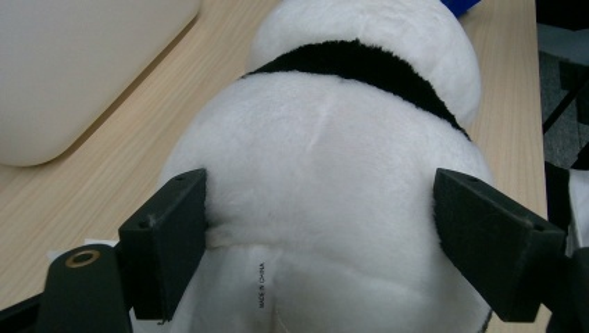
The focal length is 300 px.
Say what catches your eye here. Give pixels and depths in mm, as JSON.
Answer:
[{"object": "white rump", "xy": [327, 182], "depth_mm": 94}]

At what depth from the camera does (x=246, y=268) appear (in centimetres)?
9.0

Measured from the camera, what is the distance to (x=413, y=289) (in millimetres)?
85

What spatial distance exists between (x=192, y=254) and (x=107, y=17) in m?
0.221

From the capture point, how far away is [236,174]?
0.097 metres

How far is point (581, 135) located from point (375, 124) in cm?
134.8

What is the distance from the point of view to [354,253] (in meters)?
0.086

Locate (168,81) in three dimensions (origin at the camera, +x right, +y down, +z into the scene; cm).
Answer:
(-11.6, -7.9, 27.7)

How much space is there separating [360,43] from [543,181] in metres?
0.187

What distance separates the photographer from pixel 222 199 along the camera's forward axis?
0.314 ft

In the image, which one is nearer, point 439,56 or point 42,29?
point 439,56

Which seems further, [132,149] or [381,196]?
[132,149]

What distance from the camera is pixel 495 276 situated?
6.9 centimetres

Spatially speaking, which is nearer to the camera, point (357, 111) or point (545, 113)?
point (357, 111)

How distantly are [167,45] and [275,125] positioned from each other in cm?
26.1

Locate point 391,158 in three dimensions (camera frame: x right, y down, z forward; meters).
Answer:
(0.031, -0.003, 0.097)

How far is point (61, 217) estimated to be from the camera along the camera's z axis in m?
0.208

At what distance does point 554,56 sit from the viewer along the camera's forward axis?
4.067ft
